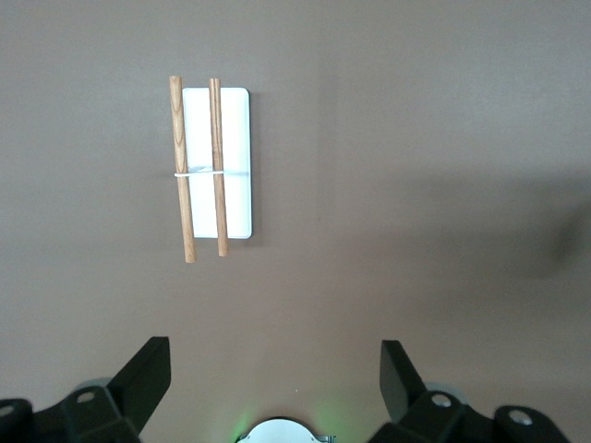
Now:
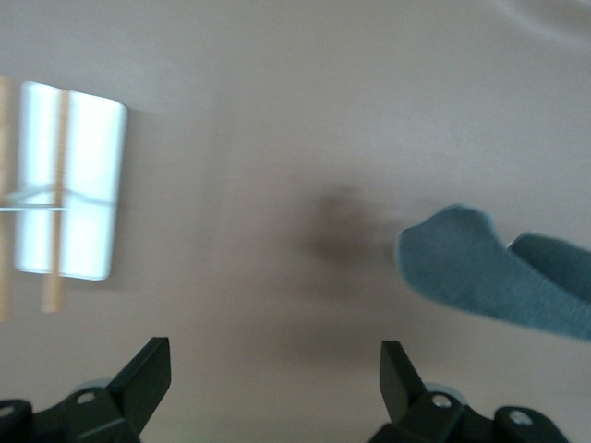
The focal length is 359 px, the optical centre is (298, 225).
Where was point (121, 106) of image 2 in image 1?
[245, 90]
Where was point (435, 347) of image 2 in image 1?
[571, 272]
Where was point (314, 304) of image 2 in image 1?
[433, 239]
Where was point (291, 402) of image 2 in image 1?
[424, 338]
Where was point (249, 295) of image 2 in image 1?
[372, 238]
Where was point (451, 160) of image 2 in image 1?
[556, 72]
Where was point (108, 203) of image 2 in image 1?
[247, 173]
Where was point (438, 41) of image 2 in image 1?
out of view
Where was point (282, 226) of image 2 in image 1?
[392, 169]
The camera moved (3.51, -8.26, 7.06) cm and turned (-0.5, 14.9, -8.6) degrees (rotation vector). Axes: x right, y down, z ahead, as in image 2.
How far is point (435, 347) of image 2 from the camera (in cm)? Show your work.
Match in image 1: (571, 272)
Lens distortion: small
With the camera's turn undone = (571, 272) rotated by (0.5, -14.9, 8.6) degrees = (438, 291)
Parallax in y = 291 − 347 = -56 px
Pixels from centre = 291 − 225 = 66 px
Depth = (focal length × move down − pixels from centre × move ahead) ÷ parallax = (359 × (-8.26) − 66 × 7.06) ÷ (-56) = (-2965.34 − 465.96) ÷ (-56) = -3431.3 ÷ (-56) = 61.3 cm
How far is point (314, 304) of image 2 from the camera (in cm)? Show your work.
Match in image 1: (433, 239)
Lens distortion: small
With the camera's turn undone = (433, 239) rotated by (0.5, -14.9, 8.6) degrees = (331, 247)
Parallax in y = 247 − 304 = -57 px
Pixels from centre = 247 − 225 = 22 px
Depth = (focal length × move down − pixels from centre × move ahead) ÷ parallax = (359 × (-8.26) − 22 × 7.06) ÷ (-57) = (-2965.34 − 155.32) ÷ (-57) = -3120.66 ÷ (-57) = 54.7 cm
